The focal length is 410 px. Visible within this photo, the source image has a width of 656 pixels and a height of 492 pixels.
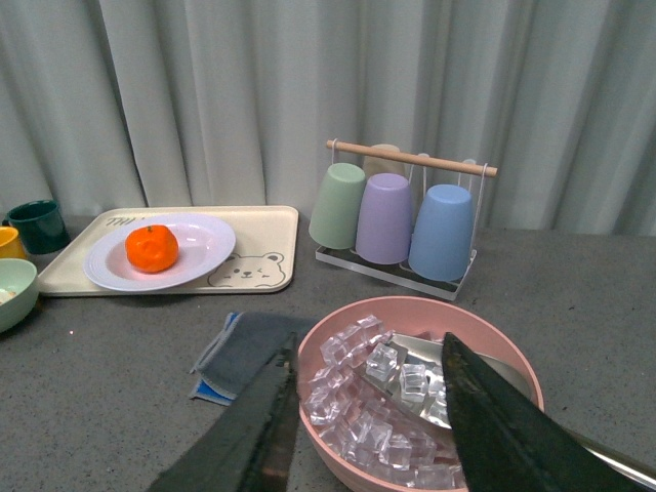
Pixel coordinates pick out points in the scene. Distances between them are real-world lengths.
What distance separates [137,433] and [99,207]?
56.6 cm

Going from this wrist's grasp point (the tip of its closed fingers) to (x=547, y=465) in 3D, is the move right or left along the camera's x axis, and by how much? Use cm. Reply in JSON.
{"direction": "right", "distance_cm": 2.5}

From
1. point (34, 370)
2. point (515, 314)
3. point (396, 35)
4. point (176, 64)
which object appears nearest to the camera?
point (34, 370)

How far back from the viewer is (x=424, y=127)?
0.71 meters

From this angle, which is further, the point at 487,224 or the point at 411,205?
the point at 487,224

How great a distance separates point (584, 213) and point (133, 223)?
0.83 m

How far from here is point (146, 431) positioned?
40.3cm

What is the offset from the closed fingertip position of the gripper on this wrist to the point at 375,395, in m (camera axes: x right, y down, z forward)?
(0.034, 0.107, 0.264)

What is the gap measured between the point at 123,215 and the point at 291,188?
1.104ft

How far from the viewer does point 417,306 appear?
0.42 metres

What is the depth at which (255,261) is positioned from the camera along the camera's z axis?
26.09 inches

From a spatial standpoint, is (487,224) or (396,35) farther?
(487,224)

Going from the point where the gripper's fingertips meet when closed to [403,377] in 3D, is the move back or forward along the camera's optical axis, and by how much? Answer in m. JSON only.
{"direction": "forward", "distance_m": 0.254}

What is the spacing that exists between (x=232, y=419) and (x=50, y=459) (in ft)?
1.39

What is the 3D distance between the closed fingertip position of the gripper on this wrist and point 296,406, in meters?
0.02

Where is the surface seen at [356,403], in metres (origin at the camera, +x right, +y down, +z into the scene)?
(0.025, 0.137, 0.367)

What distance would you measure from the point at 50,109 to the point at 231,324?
543mm

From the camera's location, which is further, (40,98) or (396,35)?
(40,98)

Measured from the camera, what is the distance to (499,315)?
21.74 inches

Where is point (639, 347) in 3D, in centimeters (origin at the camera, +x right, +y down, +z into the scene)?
(38.3, 12.0, 49.8)

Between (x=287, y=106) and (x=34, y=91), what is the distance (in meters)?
0.45

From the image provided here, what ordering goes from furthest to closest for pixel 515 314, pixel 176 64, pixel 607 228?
pixel 607 228
pixel 176 64
pixel 515 314

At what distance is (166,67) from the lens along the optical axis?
2.238 feet

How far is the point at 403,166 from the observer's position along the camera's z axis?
23.87 inches

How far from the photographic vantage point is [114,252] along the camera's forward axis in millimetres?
637

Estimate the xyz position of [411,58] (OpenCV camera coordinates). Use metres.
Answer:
(0.130, -0.302, 0.637)

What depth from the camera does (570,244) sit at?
0.72 metres
